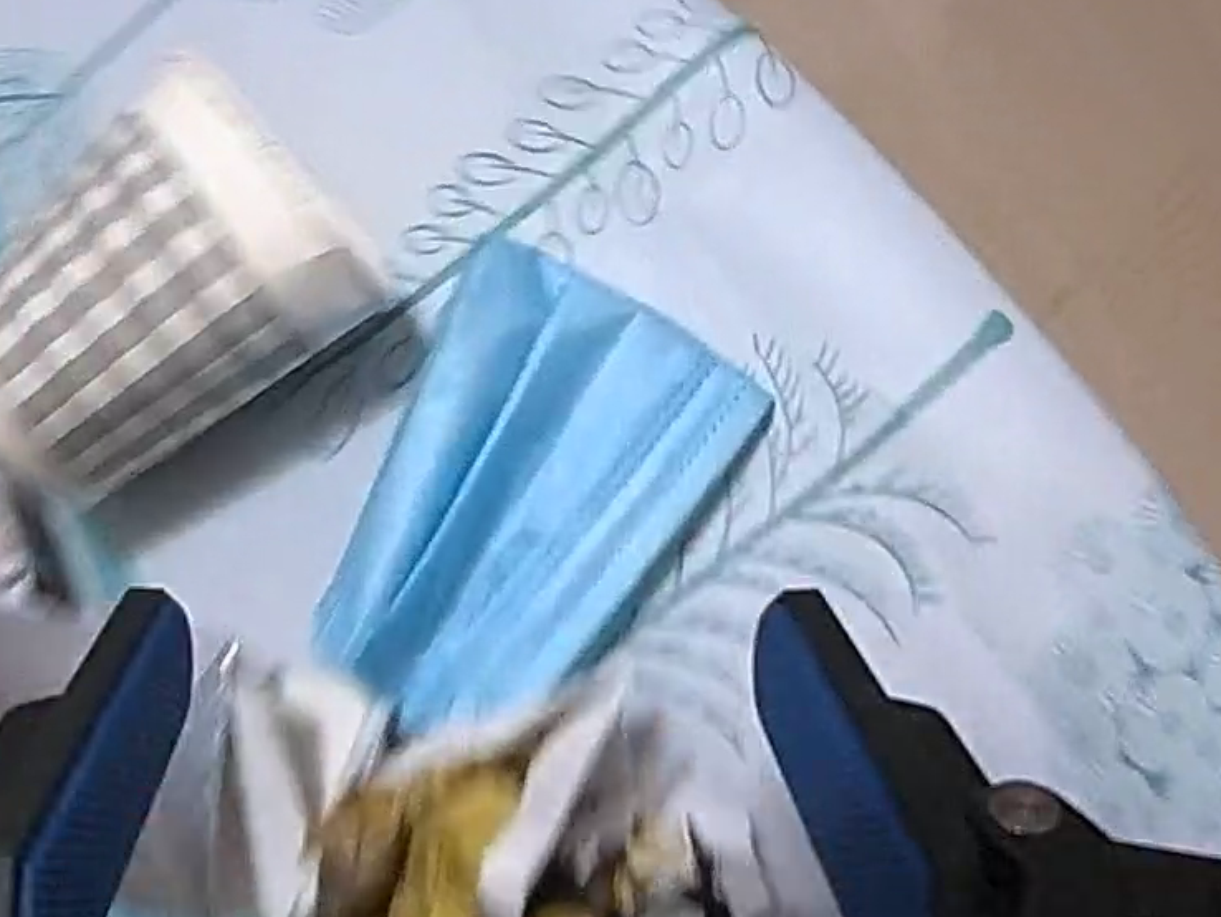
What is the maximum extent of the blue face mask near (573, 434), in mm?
87

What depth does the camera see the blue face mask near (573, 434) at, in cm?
18.2

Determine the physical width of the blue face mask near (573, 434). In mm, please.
53

